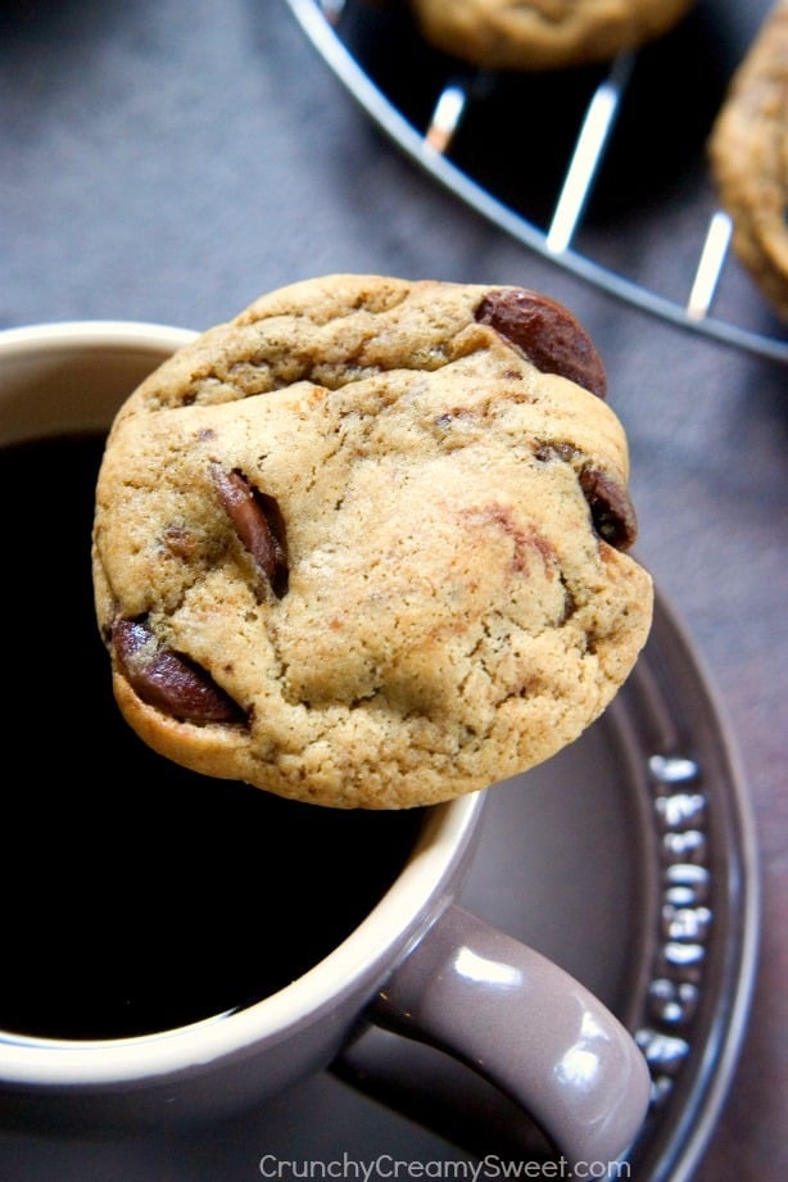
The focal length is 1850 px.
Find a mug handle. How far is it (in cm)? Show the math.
Location: (516, 1035)
Edges: (401, 963), (644, 1114)
Size in pixels = sqrt((644 - 401)^2 + (1114 - 963)^2) = 286 px
True size ≈ 3.5 cm
Depth = focal length * true size / size in pixels = 1850 * 3.5 / 286 = 22.6 cm
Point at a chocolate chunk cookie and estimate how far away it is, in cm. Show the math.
Location: (371, 544)
Edges: (109, 652), (621, 433)
Size in pixels = sqrt((621 - 109)^2 + (652 - 433)^2) = 557 px
True size ≈ 6.6 cm
Depth = focal length * true size / size in pixels = 1850 * 6.6 / 557 = 21.9 cm
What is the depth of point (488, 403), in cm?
22.2
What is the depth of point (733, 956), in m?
0.277
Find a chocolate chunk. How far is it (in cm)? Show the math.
Location: (544, 335)
Edges: (488, 293), (606, 381)
Size in pixels = sqrt((606 - 488)^2 + (381 - 293)^2) = 147 px
True size ≈ 1.8 cm
Depth = focal length * true size / size in pixels = 1850 * 1.8 / 147 = 22.7 cm
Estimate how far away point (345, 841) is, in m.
0.244
